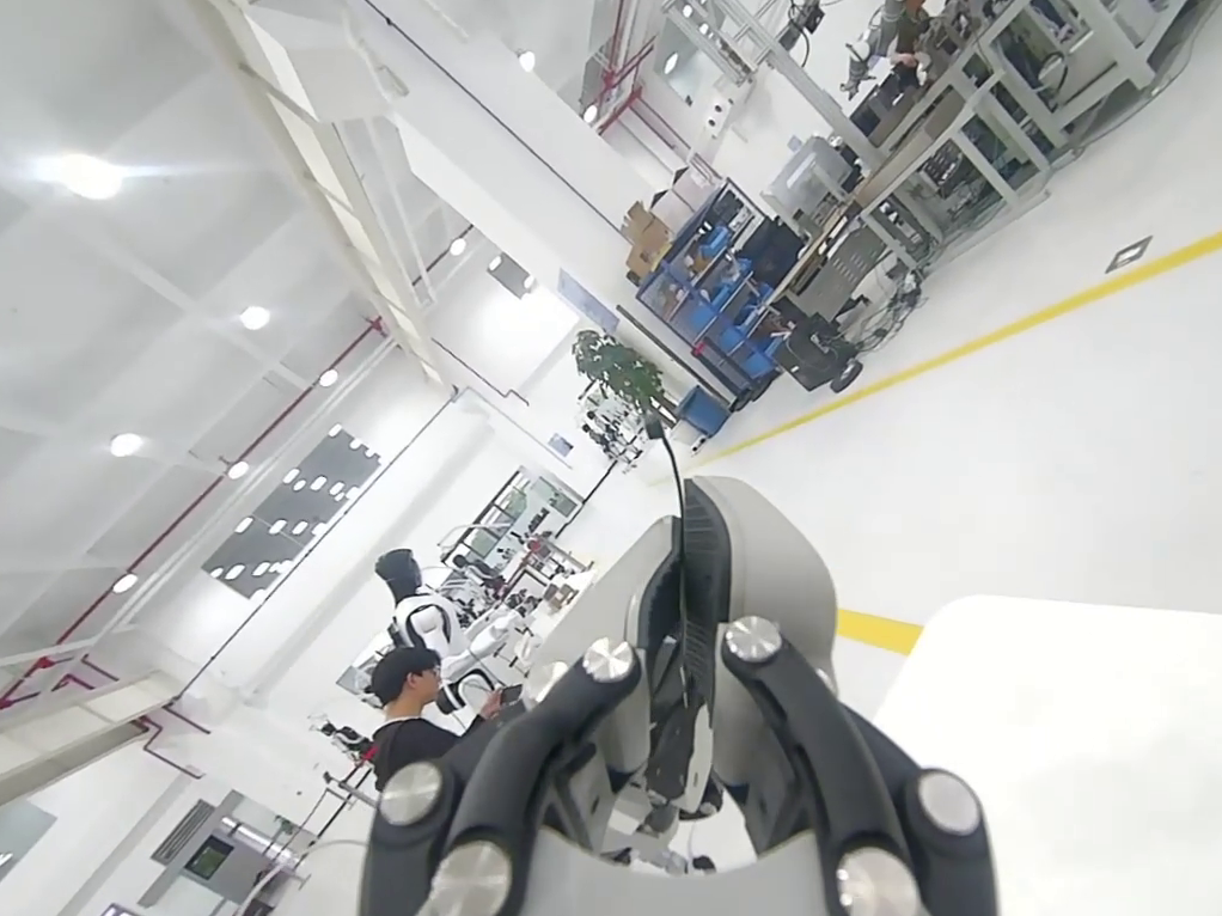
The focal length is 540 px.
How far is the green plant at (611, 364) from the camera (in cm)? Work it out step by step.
True span ≈ 106.9 cm
Edge pixels: (575, 343), (664, 396)
Span in the image = √((664 − 575)² + (396 − 343)²) = 104 px
Distance = focal length × true span ÷ span in the image = 540 × 106.9 ÷ 104 = 555.1 cm
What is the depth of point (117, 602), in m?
6.03
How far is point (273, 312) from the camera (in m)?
6.13
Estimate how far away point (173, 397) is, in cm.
557.0
